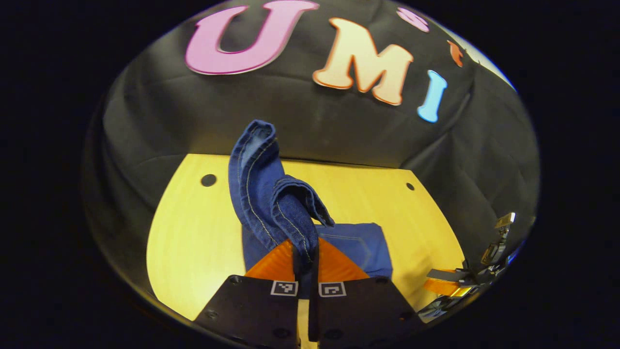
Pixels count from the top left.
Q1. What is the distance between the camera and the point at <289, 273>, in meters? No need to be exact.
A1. Around 0.08 m

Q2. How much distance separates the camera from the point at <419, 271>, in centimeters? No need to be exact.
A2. Around 29 cm

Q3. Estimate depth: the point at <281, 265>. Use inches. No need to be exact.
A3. Around 3 in

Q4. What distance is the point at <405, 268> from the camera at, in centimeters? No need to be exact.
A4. Around 30 cm

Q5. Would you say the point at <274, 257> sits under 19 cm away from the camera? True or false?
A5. True

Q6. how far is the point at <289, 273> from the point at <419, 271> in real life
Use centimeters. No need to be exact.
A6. Around 48 cm

